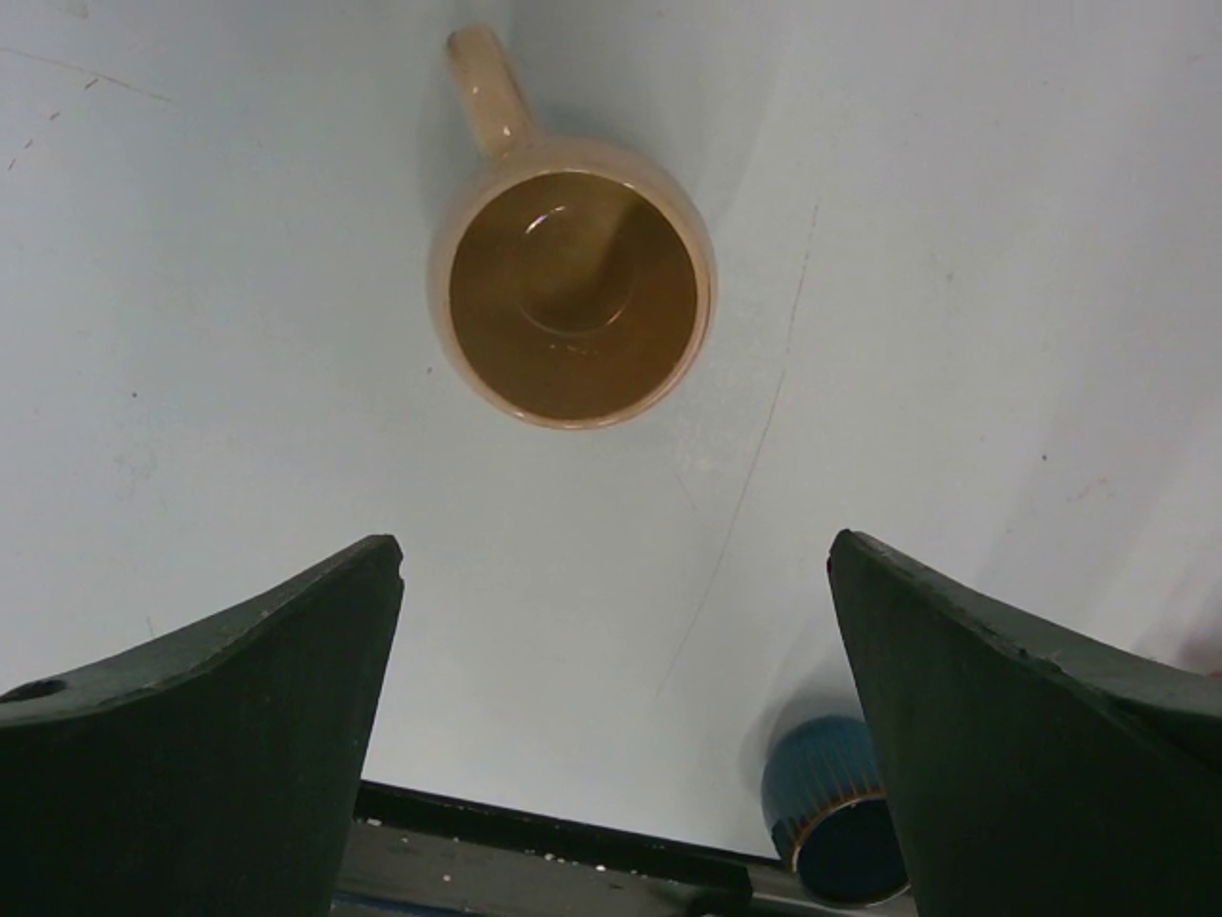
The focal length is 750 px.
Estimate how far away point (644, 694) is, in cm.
39.9
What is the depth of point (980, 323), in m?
0.337
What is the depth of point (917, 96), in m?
0.301
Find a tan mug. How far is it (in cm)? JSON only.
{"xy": [569, 272], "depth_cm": 31.1}
